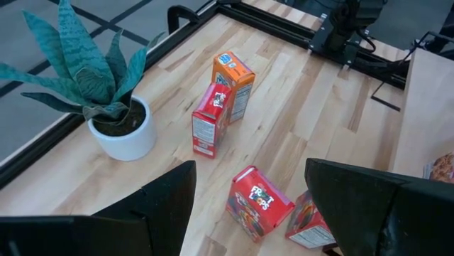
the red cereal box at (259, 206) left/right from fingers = 2.6 centimeters right
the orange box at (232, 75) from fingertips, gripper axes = 0.6 centimeters left / 0.9 centimeters up / 30.7 centimeters forward
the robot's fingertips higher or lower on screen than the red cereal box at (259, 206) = higher
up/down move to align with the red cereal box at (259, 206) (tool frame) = 12.6 centimeters down
